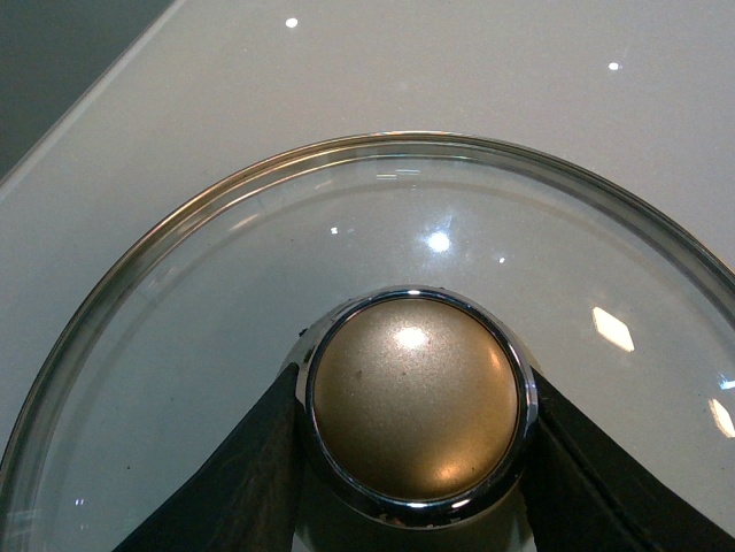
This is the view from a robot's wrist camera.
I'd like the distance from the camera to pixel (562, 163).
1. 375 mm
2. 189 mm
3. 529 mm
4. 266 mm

2

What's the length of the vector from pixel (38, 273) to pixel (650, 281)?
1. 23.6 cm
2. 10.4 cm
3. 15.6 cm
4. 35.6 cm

1

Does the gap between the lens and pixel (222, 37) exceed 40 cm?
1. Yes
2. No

2

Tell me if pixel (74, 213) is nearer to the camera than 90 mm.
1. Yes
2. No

2

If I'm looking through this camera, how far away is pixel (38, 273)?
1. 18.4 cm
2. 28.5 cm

1

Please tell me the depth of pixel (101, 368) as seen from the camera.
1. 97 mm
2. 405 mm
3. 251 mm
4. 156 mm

4

